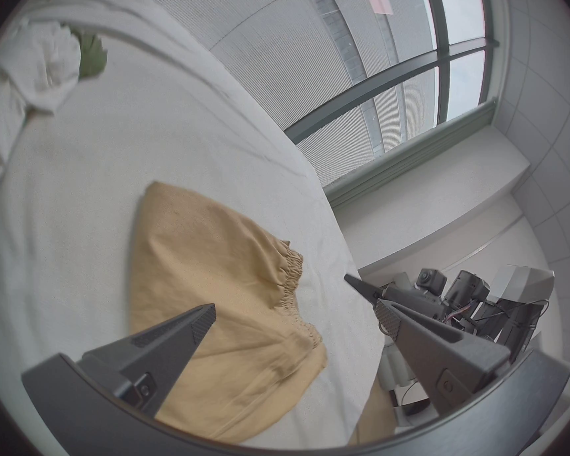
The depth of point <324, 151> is 4.5 feet.
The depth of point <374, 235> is 5.8 feet.
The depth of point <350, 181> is 5.3 feet.
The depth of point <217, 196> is 0.9 feet.
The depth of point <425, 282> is 0.6 feet.
